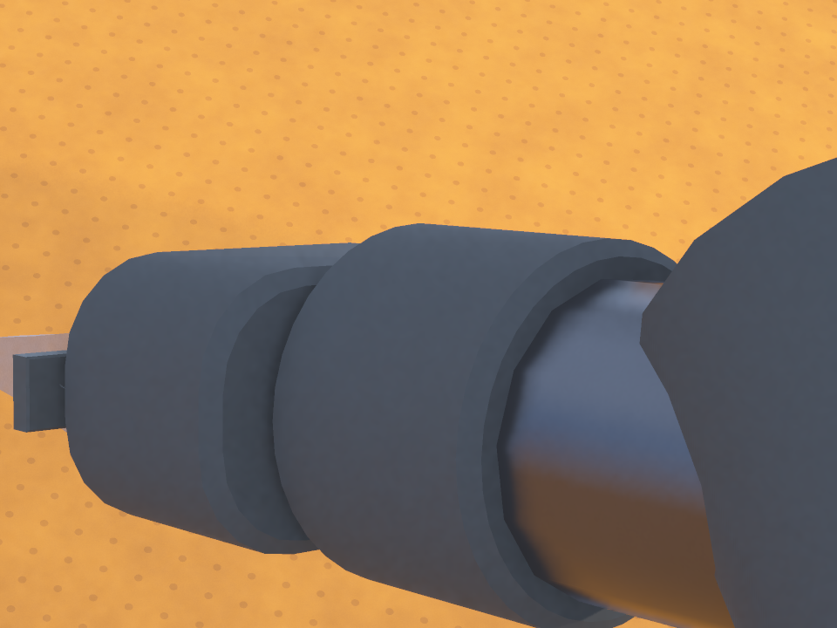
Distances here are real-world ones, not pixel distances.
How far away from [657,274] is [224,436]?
84 millimetres

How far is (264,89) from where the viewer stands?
195.1 centimetres

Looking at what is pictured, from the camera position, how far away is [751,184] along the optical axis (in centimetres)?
198.9

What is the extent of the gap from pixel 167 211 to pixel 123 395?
4.728 feet

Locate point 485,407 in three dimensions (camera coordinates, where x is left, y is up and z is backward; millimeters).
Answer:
(-11, -16, -336)

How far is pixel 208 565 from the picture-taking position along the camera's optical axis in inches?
61.65

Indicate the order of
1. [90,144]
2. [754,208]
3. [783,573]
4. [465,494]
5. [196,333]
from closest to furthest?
[783,573] → [754,208] → [465,494] → [196,333] → [90,144]

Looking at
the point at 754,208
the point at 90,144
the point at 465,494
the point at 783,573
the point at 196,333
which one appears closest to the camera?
the point at 783,573

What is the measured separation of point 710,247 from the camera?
30.7 cm

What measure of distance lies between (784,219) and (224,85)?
5.494 ft

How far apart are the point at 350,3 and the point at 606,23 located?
0.273 m

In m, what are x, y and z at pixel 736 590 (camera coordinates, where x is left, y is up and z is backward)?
(-0.047, -0.041, -0.297)

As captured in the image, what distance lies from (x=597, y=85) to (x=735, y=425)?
1776 mm

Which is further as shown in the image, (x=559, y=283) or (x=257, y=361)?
(x=257, y=361)

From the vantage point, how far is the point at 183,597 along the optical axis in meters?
1.542

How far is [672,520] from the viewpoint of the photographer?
31.1cm

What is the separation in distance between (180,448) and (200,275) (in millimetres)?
36

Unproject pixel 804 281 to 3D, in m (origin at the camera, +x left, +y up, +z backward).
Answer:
(-0.056, 0.005, -0.293)

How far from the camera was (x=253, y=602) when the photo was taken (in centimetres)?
155.1

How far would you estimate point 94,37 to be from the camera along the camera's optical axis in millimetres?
1956

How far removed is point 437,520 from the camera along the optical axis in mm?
344

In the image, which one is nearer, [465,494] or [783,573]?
[783,573]

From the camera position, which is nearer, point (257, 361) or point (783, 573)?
point (783, 573)
